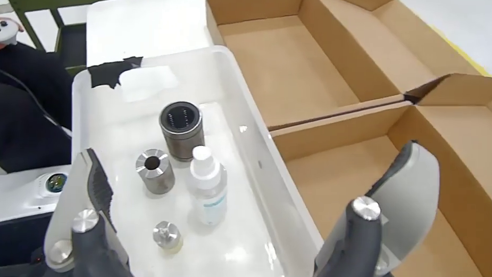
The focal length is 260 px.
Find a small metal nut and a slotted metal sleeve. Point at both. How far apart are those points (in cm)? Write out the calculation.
Small metal nut: at (167, 235), depth: about 26.7 cm
Slotted metal sleeve: at (153, 171), depth: about 28.7 cm
Gap in the image plane: about 6.8 cm
Depth gap = 28.7 - 26.7 = 2.0 cm
Straight-line distance = sqrt(gap in the image plane^2 + depth gap^2) = sqrt(6.8^2 + 2.0^2) = 7.1 cm
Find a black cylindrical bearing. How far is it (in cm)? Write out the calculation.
Pixel: (180, 130)
Edge pixels: (164, 137), (201, 124)
Size in pixels = sqrt((201 - 164)^2 + (137 - 124)^2) = 39 px
Actual size: about 4.6 cm
Distance = focal length * actual size / size in pixels = 260 * 4.6 / 39 = 30.7 cm
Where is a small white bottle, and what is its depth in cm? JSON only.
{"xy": [208, 190], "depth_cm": 22.6}
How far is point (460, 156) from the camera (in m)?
0.289
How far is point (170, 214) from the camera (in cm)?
31.1
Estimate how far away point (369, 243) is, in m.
0.075
